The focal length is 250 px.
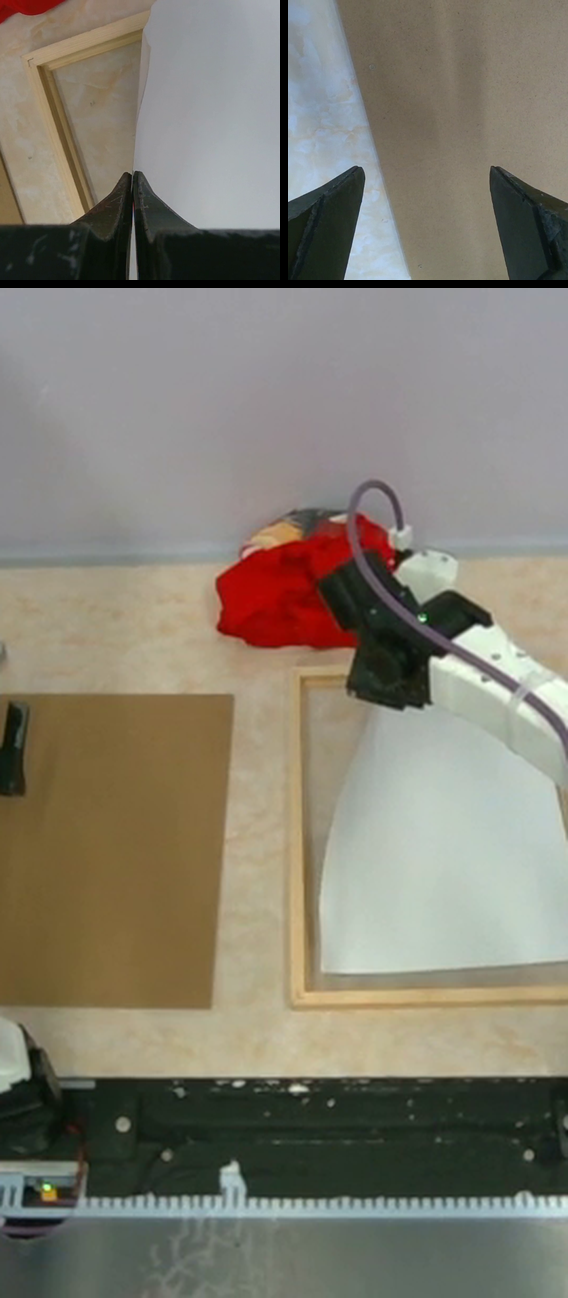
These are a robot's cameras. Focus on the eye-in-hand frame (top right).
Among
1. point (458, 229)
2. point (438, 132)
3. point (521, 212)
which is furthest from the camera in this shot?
point (458, 229)

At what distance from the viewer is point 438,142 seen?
20.5cm

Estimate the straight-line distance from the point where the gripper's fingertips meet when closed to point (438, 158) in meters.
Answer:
0.062

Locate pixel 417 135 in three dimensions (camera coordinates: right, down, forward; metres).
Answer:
(-0.009, -0.003, 0.203)

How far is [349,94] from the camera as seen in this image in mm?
192

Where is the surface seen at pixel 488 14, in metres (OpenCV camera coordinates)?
(0.041, -0.084, 0.169)

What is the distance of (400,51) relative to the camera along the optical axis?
0.585ft

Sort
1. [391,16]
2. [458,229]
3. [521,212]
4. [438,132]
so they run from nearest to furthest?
[521,212] < [391,16] < [438,132] < [458,229]

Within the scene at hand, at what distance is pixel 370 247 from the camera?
0.248 meters

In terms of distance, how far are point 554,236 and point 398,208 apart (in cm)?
17.1

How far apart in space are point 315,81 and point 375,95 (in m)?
0.046

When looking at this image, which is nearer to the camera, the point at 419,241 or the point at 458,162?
the point at 458,162

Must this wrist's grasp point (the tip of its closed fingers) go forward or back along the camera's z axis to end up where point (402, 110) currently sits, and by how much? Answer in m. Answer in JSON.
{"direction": "forward", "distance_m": 0.045}

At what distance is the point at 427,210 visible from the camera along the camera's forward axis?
0.230m

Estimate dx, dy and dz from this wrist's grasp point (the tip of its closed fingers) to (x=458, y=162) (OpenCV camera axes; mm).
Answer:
(26, 0, 62)

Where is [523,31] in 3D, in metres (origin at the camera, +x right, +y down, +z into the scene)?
(0.066, -0.074, 0.173)

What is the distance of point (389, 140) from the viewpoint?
20.4cm

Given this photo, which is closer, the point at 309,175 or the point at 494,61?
the point at 494,61

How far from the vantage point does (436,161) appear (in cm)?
21.1

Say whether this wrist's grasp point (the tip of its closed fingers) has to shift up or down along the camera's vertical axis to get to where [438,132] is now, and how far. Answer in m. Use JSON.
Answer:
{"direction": "up", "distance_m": 0.025}

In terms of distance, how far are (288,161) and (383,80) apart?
0.110 m

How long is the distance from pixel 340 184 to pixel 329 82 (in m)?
0.105

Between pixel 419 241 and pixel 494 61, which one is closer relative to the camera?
pixel 494 61

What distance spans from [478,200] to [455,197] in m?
0.020

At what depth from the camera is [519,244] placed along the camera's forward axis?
0.335ft

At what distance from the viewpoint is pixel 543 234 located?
8.1 centimetres

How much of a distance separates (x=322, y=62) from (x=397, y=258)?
7.69 inches
